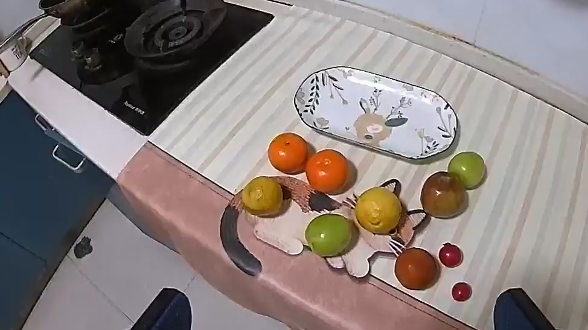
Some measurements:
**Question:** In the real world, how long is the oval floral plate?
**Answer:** 11.0 inches

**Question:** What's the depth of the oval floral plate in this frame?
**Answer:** 24.7 inches

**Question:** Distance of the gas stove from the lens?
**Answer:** 27.5 inches

